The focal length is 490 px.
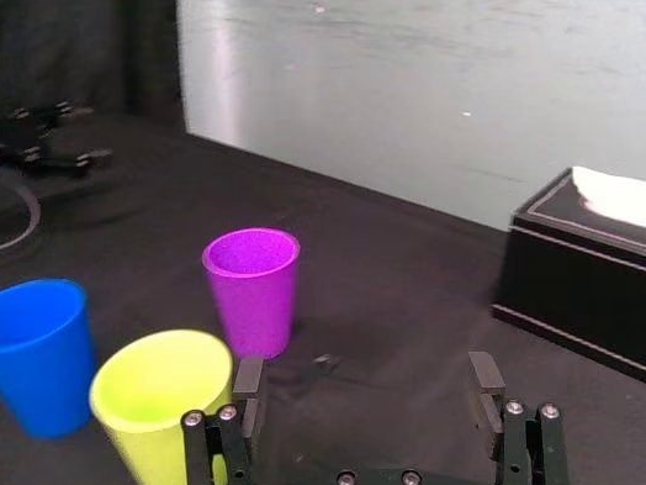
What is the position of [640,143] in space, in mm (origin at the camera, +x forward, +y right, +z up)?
(624, 418, 130)

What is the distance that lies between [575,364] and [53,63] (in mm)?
935

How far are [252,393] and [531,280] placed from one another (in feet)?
0.881

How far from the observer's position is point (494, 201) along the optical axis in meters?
0.799

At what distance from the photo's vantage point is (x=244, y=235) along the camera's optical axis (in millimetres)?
364

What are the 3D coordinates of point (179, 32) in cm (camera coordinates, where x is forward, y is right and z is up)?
(103.6, -30.5, 44.6)

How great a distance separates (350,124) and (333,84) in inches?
3.24

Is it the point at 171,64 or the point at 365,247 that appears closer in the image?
the point at 365,247

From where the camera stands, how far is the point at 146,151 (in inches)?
29.85

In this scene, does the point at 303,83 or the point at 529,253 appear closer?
the point at 529,253

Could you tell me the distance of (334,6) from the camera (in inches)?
34.23

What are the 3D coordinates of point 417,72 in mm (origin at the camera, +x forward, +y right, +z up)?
(806, 158, 284)

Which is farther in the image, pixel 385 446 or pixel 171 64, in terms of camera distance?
pixel 171 64

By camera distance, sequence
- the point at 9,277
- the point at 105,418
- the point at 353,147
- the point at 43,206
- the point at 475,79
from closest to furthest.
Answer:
1. the point at 105,418
2. the point at 9,277
3. the point at 43,206
4. the point at 475,79
5. the point at 353,147

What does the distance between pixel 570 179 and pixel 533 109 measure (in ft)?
1.134

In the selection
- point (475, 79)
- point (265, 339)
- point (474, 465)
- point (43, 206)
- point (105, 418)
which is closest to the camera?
point (105, 418)

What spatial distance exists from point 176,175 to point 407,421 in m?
0.490

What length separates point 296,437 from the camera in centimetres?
29.9

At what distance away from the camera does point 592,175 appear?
366 millimetres

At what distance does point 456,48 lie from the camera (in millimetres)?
746

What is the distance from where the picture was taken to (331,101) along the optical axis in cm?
95.6

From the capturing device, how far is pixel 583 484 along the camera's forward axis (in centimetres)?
26.8

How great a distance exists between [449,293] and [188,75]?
1028mm
